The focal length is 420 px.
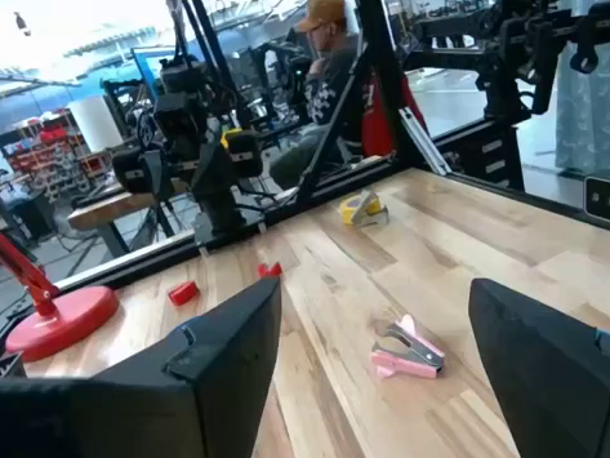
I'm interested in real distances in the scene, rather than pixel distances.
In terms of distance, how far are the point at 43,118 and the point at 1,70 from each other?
1.556 feet

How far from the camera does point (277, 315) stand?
10.0cm

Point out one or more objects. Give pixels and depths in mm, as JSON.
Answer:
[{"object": "pink remover", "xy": [412, 355], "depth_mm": 321}]

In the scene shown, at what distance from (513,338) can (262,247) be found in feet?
2.031

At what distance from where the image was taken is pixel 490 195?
1.879ft

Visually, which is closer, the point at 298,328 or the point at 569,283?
the point at 569,283

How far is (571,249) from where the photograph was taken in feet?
1.287

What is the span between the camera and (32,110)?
381.6 centimetres

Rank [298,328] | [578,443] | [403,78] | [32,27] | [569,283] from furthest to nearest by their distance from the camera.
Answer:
[32,27] > [403,78] > [298,328] > [569,283] > [578,443]

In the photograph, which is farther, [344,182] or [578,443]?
[344,182]

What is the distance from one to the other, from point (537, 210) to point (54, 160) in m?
4.198

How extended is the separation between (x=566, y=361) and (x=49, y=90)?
14.786ft

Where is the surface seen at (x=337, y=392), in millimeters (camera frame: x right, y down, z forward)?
(26, 132, 333)

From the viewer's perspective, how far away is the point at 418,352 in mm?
320

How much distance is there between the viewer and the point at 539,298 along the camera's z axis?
1.137 ft

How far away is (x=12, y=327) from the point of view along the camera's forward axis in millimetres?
723

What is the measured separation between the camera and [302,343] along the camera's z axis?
411mm

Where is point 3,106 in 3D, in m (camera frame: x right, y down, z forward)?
(-2.558, -1.043, 3.788)
